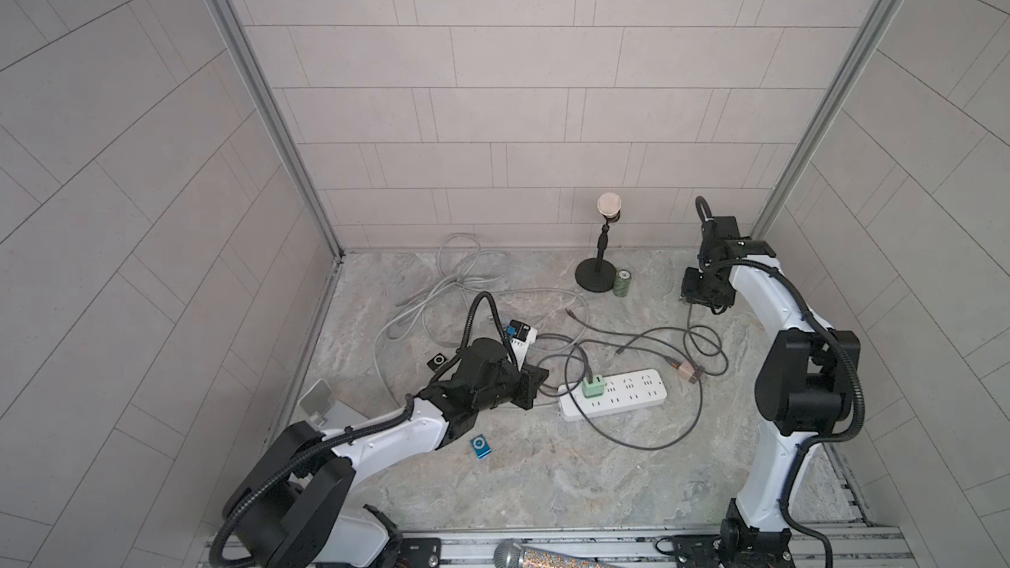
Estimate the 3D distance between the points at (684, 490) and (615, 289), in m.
0.475
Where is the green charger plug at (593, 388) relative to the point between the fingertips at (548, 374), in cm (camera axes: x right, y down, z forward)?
9.3, 4.0, 4.8
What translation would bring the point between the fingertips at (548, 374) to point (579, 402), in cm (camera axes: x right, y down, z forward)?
6.5, 7.1, 6.3
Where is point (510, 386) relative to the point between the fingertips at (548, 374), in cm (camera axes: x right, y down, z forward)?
-7.0, 0.0, -10.1
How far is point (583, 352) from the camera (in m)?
1.006
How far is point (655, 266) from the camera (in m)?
1.180
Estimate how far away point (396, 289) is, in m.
1.119
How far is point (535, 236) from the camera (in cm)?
121.9
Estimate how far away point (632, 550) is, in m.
0.759
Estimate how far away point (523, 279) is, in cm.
114.2
